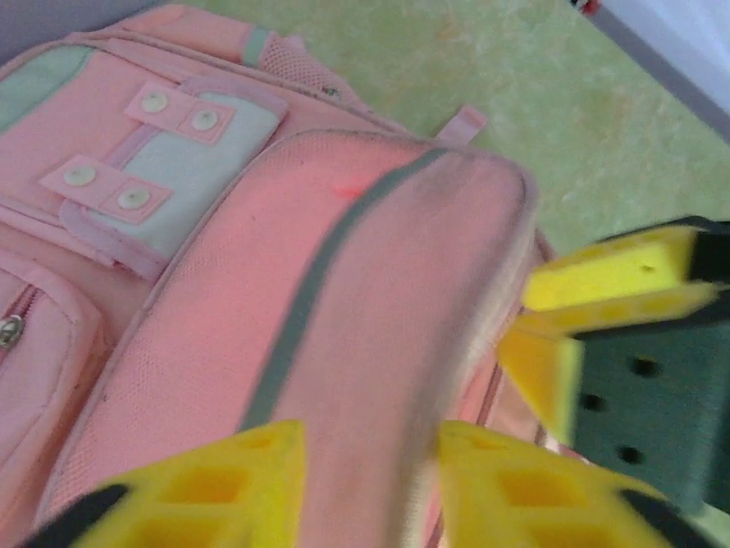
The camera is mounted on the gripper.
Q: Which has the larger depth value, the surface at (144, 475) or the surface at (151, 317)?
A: The surface at (151, 317).
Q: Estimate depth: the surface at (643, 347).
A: Approx. 10.8 cm.
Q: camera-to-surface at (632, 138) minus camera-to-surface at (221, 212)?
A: Approx. 24.0 cm.
